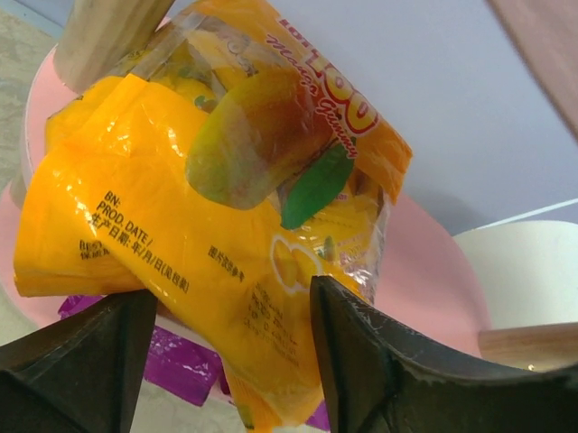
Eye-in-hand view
Prompt: Point to the orange bag.
Response: x=209, y=207

